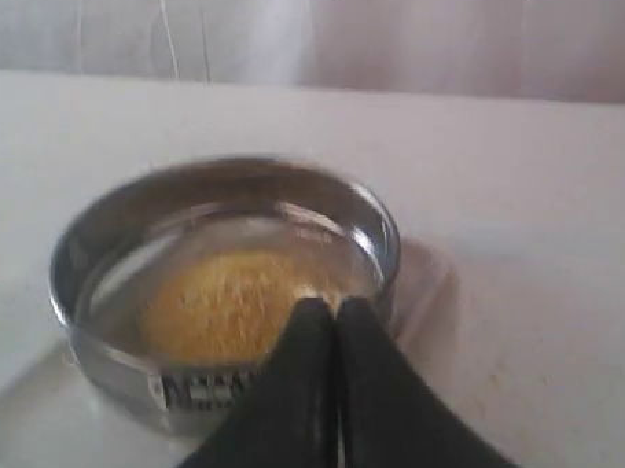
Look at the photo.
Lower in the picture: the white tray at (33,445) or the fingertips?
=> the white tray at (33,445)
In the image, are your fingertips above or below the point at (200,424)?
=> above
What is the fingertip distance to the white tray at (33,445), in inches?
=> 11.7 inches
